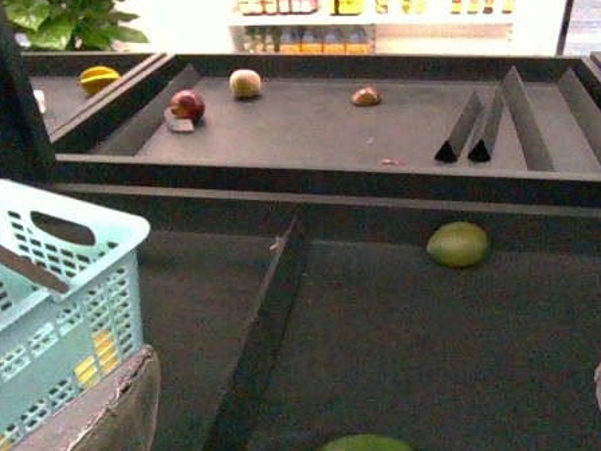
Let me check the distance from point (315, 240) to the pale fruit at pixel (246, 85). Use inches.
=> 26.9in.
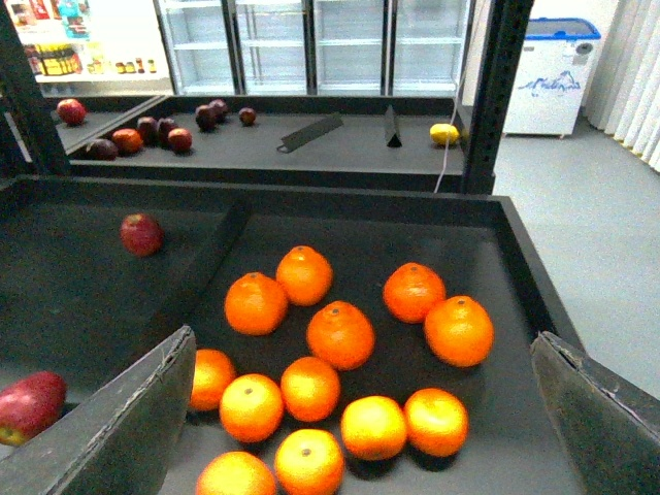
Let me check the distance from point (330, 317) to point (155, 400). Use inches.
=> 19.2in.
